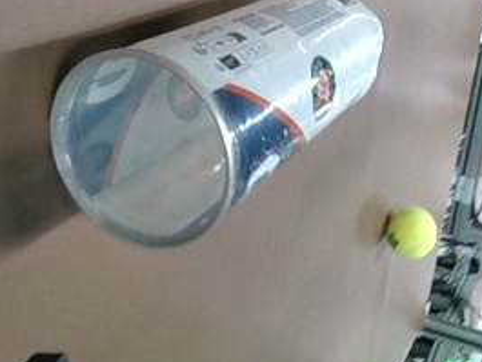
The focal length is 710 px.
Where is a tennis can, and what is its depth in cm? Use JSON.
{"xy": [219, 117], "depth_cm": 24.9}
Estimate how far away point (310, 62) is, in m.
0.322
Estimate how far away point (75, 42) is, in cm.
26.9
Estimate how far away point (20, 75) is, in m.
0.245
